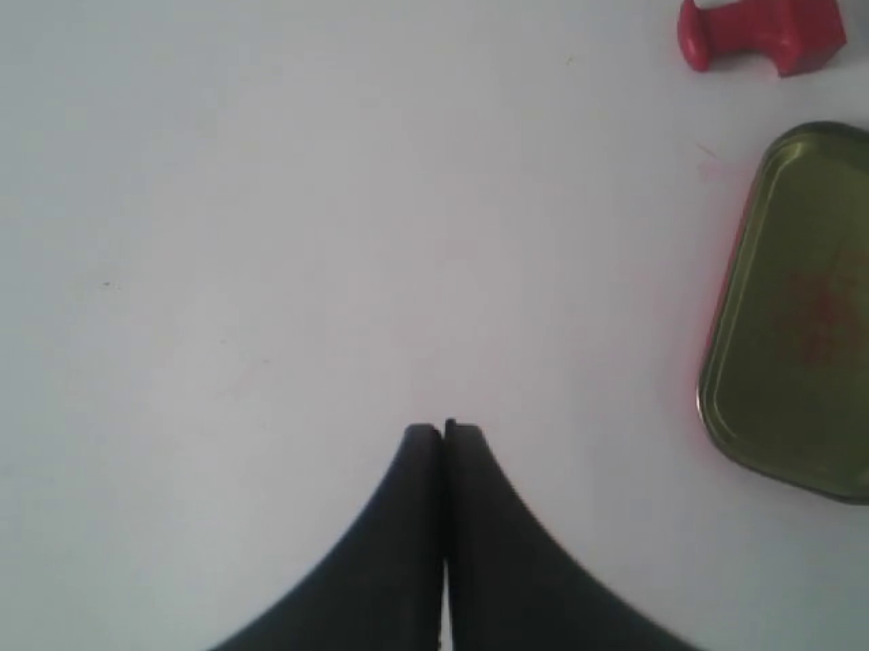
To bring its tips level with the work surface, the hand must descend 14 centimeters.
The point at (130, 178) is 0 centimeters above the work surface.
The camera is 26 centimeters above the work surface.
